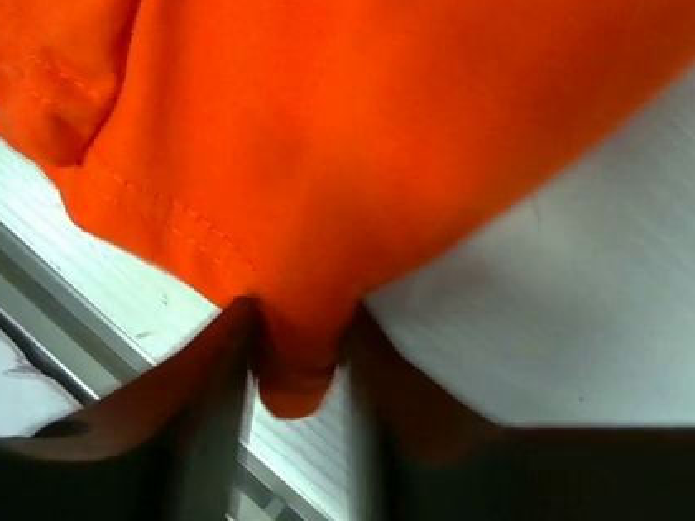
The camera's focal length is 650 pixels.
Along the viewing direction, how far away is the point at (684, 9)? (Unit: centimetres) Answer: ~9 cm
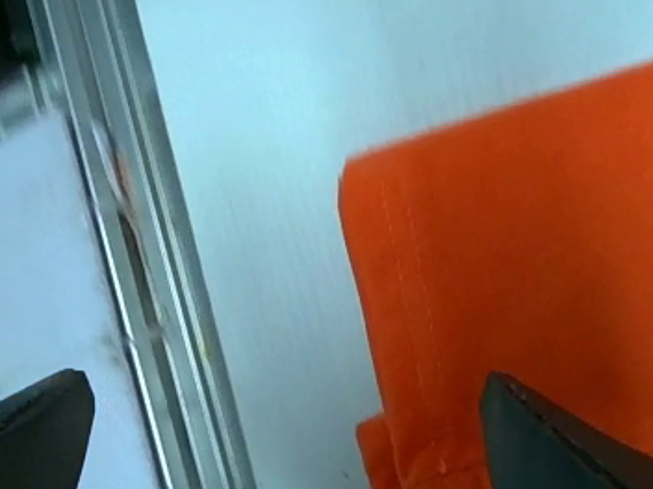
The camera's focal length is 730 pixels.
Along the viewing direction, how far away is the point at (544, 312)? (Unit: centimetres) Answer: ~20 cm
